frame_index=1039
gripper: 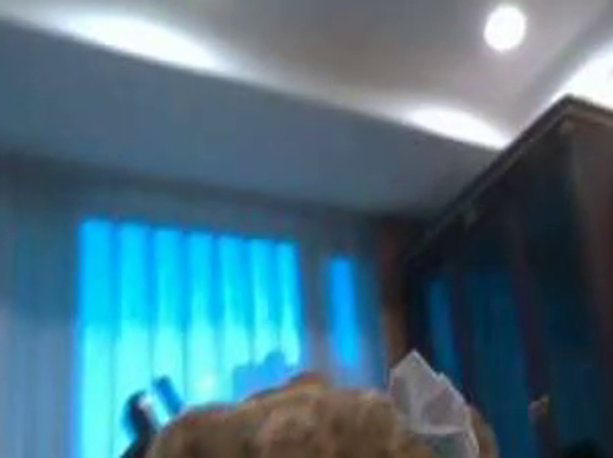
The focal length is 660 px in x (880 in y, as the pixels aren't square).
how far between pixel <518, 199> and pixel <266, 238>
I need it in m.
1.54
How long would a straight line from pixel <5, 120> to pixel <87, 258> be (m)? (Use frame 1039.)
0.60
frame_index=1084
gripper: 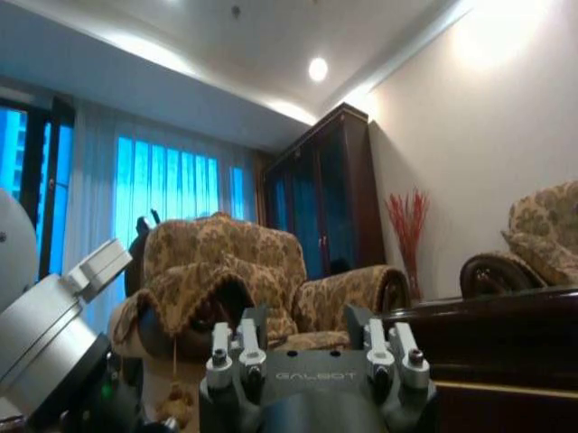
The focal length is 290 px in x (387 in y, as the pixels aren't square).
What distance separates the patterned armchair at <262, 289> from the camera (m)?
1.53
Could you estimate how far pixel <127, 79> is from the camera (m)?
2.78
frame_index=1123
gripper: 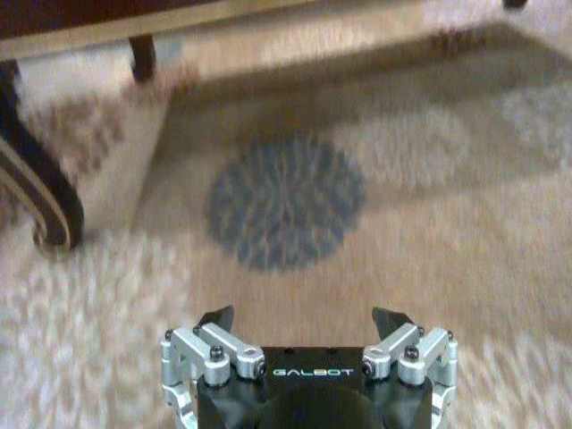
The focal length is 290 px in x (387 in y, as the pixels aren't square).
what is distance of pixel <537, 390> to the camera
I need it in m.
0.38
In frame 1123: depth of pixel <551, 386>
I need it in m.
0.38
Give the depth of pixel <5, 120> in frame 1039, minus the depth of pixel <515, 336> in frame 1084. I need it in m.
2.84
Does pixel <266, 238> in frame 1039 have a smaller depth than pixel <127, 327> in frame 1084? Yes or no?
no
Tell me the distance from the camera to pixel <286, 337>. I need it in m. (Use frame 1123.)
0.45
